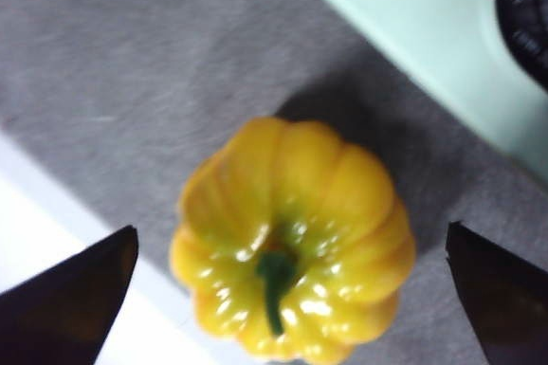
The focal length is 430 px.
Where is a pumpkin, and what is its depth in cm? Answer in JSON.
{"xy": [294, 237], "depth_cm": 12.5}
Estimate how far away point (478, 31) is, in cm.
9.9
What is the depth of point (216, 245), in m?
0.13
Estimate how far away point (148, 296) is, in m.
0.21
